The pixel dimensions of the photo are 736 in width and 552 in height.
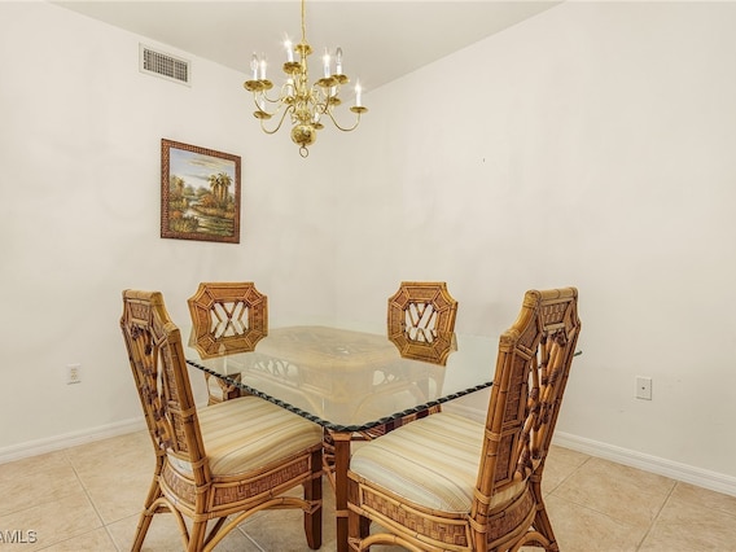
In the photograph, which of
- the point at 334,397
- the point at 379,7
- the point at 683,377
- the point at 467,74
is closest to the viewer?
the point at 334,397

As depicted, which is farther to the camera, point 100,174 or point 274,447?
point 100,174

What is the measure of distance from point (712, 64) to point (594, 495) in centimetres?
221

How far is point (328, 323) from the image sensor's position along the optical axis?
2.77 metres

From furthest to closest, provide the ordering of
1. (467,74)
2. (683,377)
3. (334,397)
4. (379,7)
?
(467,74) > (379,7) > (683,377) > (334,397)

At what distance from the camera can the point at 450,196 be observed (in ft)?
10.2

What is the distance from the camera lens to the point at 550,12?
2571 mm

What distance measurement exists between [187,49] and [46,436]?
2.76m

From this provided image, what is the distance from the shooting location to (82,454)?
2.35 m

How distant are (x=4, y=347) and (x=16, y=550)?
4.04ft

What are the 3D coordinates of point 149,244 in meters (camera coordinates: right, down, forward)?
(-1.55, -0.23, 2.82)

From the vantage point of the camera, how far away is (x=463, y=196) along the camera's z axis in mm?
3023

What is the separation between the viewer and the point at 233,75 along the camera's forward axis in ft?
10.6

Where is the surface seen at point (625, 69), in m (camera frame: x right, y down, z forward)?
(1.45, -1.17, 2.29)

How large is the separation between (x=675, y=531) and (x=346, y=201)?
319cm

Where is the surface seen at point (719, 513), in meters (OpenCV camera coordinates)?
(1.56, 1.05, 1.81)

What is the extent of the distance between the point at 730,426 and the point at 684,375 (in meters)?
0.28

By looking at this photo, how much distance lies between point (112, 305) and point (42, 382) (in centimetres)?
58

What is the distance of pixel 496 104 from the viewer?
2.83 m

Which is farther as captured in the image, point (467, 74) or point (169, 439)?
point (467, 74)

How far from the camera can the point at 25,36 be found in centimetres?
231

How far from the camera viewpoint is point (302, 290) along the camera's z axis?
12.3 feet
